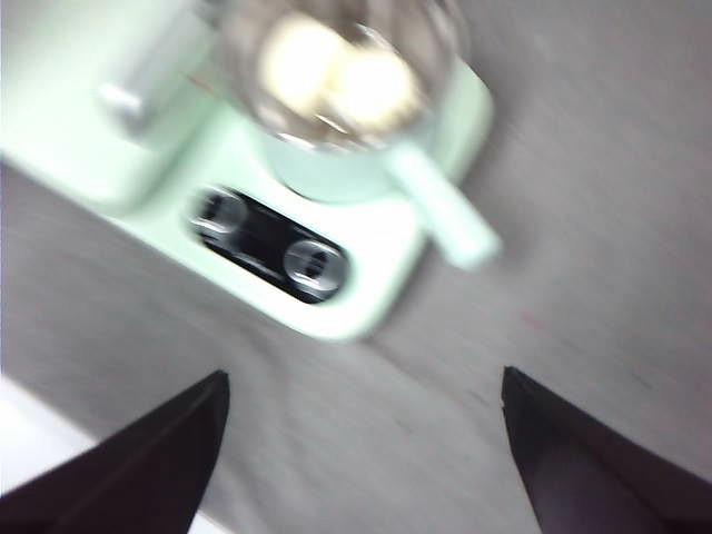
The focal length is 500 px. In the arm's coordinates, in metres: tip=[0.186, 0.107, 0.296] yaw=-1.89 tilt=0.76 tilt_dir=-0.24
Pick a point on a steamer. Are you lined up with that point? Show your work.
Steamer: at (335, 156)
Spot straight below the gripper: (389, 443)
Error right in the picture ≈ -0.029 m
Error up in the picture ≈ 0.159 m
Picture right, in the arm's axes = (cos(yaw), sin(yaw)) = (cos(-1.89), sin(-1.89)) = (-0.314, -0.949)
Picture up, in the arm's axes = (-sin(yaw), cos(yaw)) = (0.949, -0.314)
Move = error right * picture right + error up * picture up = -0.029 * (-0.314, -0.949) + 0.159 * (0.949, -0.314) = (0.160, -0.022) m
New position = tip + move = (0.186, 0.107) + (0.160, -0.022) = (0.346, 0.085) m
Distance to move = sqrt(0.160^2 + (-0.022)^2) = 0.162 m
Lined up (within 0.02 m)? 0.162 >= 0.02, so no
